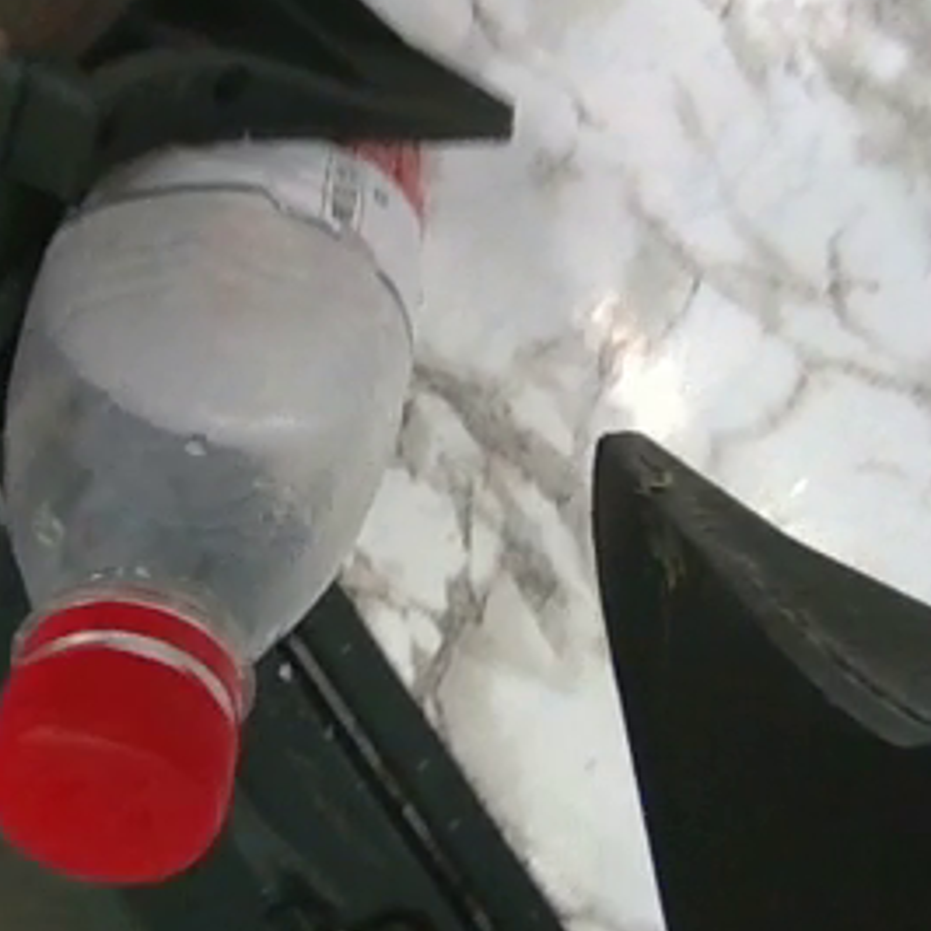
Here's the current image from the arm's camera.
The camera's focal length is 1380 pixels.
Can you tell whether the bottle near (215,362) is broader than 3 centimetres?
Yes

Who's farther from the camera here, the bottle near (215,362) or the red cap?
The bottle

